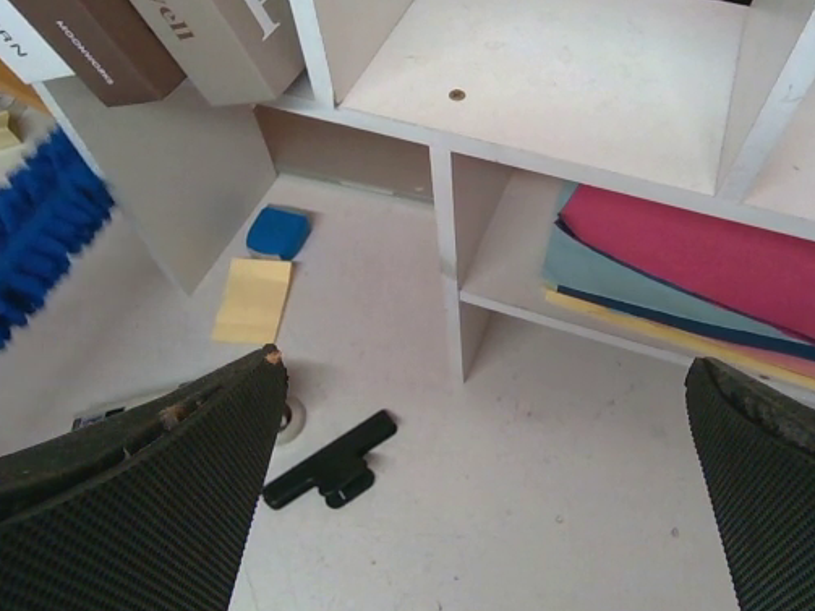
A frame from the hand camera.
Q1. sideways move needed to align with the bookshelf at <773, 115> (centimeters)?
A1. right 10.1 cm

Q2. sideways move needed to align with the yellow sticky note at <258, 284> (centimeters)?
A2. left 19.6 cm

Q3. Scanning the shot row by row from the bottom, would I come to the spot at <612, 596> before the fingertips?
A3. yes

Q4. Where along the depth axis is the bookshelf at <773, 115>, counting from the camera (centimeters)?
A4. around 22.8 cm

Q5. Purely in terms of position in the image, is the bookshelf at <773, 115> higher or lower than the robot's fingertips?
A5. higher

